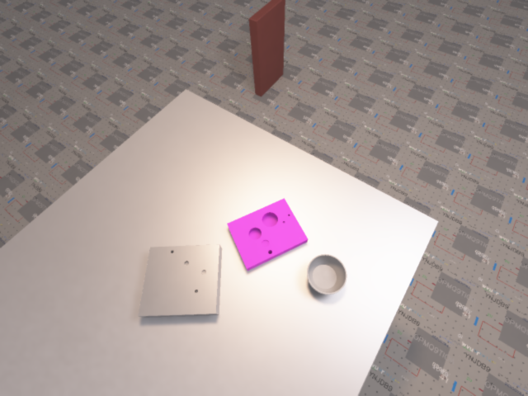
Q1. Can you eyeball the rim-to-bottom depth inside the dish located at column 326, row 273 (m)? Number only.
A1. 0.030

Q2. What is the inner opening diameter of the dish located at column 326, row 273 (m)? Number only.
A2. 0.072

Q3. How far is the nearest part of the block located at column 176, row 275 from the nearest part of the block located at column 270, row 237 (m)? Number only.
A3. 0.030

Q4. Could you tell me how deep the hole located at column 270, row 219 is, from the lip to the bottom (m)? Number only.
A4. 0.018

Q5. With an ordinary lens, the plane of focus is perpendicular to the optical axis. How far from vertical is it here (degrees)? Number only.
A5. 62

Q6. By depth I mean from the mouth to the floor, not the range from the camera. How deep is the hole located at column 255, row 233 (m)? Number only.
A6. 0.016

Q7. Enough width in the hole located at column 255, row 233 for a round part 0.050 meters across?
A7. Nope

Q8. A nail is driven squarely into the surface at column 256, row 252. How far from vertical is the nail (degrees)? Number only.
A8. 0

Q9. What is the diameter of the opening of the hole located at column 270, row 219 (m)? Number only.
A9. 0.035

